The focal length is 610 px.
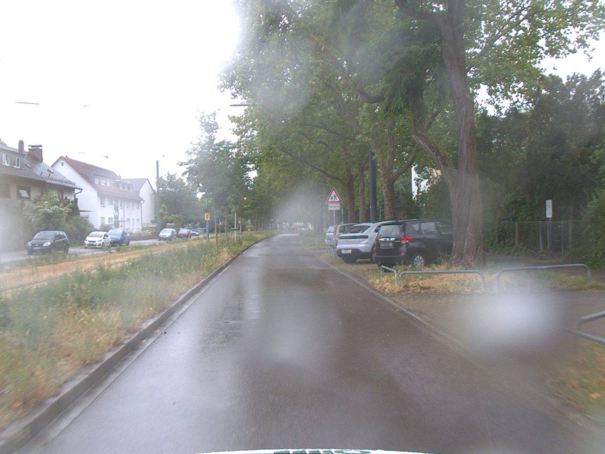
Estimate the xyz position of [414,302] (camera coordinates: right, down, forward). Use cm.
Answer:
(220, 141, 1202)

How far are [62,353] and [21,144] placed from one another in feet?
221

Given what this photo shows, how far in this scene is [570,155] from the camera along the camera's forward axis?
1963 cm

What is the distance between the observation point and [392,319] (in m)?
10.2

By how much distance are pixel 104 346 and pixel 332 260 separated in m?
20.3

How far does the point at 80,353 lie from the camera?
6183 millimetres

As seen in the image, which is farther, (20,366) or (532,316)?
(532,316)

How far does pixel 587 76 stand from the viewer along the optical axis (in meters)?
21.0

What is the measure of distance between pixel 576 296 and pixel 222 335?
7021mm

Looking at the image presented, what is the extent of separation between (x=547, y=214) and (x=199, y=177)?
1618 cm

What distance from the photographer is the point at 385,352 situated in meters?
7.57

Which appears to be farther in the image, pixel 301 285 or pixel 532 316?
pixel 301 285

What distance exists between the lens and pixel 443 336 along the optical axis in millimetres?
8599

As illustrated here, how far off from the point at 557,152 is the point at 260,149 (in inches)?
856

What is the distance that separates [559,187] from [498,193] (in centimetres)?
475

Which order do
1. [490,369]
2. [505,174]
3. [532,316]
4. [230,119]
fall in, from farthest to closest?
[230,119] > [505,174] > [532,316] > [490,369]

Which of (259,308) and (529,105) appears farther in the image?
(529,105)

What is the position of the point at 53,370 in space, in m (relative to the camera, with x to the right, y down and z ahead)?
(-2.39, 1.31, 5.82)

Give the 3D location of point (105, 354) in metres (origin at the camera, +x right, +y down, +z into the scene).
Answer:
(-2.19, 1.35, 6.76)

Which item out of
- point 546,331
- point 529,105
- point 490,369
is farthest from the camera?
point 529,105

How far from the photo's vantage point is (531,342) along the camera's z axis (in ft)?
25.4

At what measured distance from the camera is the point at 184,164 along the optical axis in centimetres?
3139

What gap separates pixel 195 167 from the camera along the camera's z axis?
30977 mm
